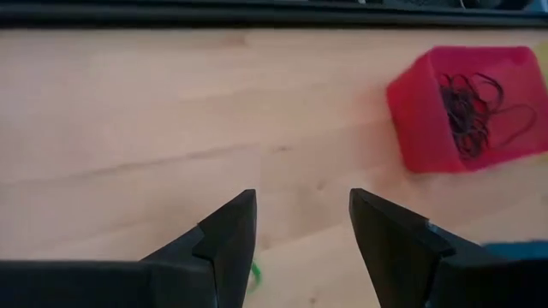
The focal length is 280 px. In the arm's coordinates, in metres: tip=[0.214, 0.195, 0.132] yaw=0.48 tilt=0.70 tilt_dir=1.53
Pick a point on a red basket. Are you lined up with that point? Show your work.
Red basket: at (507, 63)
Where the gripper would land if lowered vertically: (225, 216)
Error right in the image ≈ 0.336 m
Error up in the image ≈ 0.190 m
Image right, in the arm's axes = (cos(yaw), sin(yaw)) = (cos(0.48), sin(0.48)) = (0.887, 0.462)
Image up, in the arm's axes = (-sin(yaw), cos(yaw)) = (-0.462, 0.887)
Move = error right × image right + error up × image up = 0.336 × (0.887, 0.462) + 0.190 × (-0.462, 0.887) = (0.210, 0.324) m
Goal = tip + move = (0.214, 0.195) + (0.210, 0.324) = (0.424, 0.519) m
Length of the move = √(0.210² + 0.324²) = 0.386 m
Lined up (within 0.02 m)? 0.386 ≥ 0.02, so no
